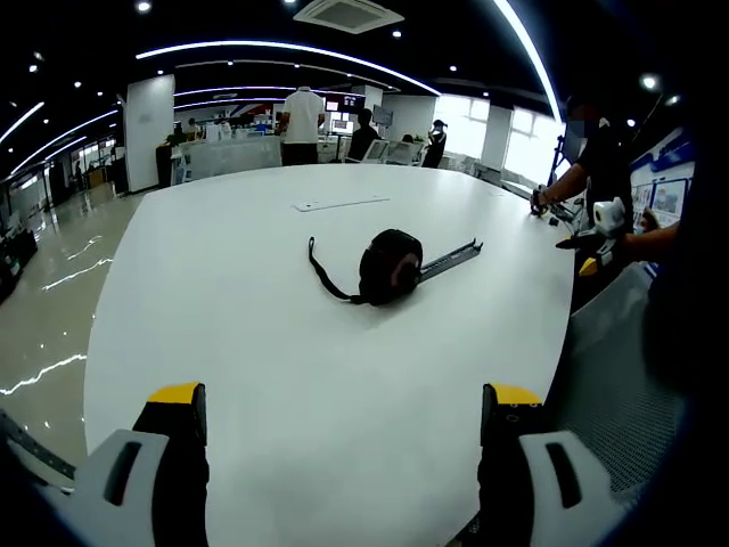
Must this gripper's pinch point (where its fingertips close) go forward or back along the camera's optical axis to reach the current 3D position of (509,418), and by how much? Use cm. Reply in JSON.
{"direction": "back", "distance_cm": 4.7}

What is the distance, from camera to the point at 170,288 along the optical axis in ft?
0.89

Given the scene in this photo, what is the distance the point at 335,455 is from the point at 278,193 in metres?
0.67

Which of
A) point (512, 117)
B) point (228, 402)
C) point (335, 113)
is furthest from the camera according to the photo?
point (512, 117)

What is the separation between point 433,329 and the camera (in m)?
0.27

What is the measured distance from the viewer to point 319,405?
0.601 feet

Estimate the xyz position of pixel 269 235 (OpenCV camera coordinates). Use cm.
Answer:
(-15.5, -8.1, 42.2)

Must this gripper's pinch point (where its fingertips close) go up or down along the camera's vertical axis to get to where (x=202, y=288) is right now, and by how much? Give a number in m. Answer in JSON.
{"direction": "up", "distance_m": 0.045}

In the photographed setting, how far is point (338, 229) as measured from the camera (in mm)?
470

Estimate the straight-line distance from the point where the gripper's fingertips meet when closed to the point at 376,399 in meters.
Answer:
0.09

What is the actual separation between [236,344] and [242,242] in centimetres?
23.3

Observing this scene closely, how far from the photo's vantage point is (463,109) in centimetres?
484.9

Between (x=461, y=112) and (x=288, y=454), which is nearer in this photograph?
(x=288, y=454)

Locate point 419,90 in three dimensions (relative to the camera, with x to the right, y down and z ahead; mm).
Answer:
(1976, -5582, 5307)

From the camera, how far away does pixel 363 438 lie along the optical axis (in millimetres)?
162

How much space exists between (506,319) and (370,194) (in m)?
0.56

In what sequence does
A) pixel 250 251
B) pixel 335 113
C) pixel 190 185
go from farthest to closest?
pixel 335 113 > pixel 190 185 > pixel 250 251

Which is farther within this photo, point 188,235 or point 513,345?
point 188,235

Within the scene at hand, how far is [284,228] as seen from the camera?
0.45 metres

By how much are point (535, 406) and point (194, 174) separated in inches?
46.63

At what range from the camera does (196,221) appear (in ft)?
1.50

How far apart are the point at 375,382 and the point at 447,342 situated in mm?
102

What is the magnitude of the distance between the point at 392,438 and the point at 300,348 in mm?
125

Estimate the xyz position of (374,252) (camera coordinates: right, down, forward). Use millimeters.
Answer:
(24, -31, 277)

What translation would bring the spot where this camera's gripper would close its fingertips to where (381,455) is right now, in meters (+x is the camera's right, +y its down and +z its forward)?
(0.018, 0.079, 0.035)

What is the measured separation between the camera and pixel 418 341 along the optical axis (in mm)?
256

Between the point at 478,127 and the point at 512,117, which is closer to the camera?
the point at 512,117
